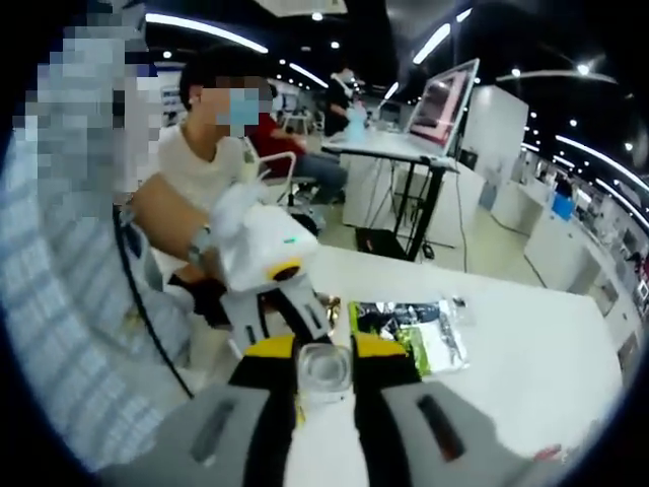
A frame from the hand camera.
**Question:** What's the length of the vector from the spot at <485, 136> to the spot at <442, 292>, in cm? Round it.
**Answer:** 382 centimeters.

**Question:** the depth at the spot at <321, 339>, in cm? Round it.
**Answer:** 18 centimeters.

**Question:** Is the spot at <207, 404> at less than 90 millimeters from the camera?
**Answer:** Yes.

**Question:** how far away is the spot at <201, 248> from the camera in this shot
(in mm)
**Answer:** 199 millimeters.

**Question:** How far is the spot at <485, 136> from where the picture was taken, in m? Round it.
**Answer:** 2.50 meters.

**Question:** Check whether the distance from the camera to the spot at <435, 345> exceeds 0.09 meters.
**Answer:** Yes.

